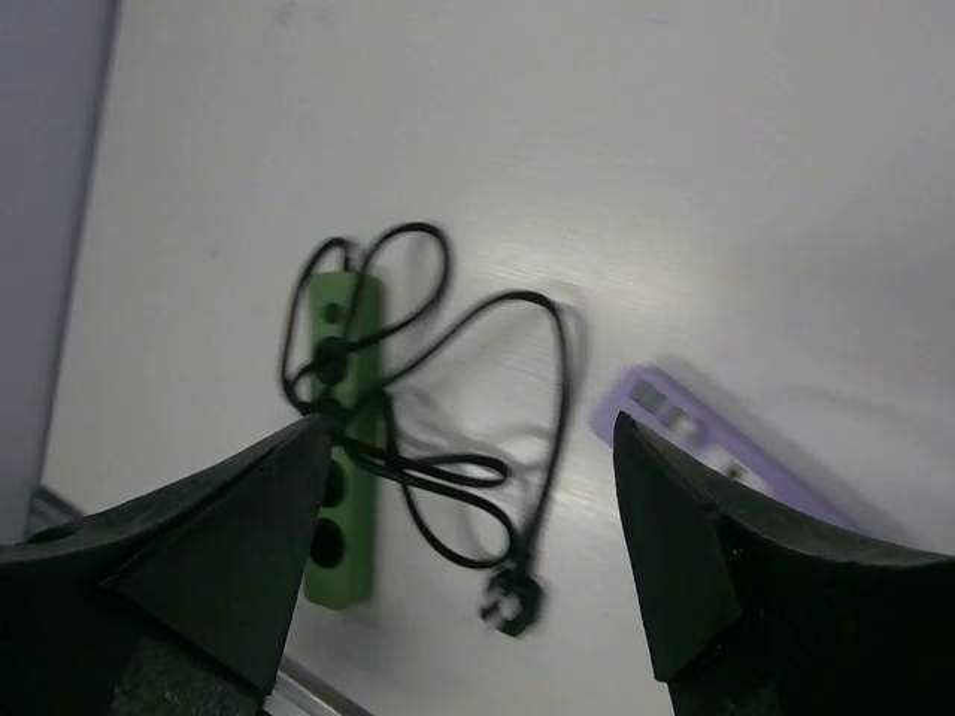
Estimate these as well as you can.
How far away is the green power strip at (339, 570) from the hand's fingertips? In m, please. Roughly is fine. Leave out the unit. 0.33
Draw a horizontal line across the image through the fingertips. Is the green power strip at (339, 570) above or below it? below
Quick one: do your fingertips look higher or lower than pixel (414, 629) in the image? higher
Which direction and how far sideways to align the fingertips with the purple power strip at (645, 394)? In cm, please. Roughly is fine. 9 right
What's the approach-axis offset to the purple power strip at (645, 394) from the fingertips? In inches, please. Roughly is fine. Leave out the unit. 4
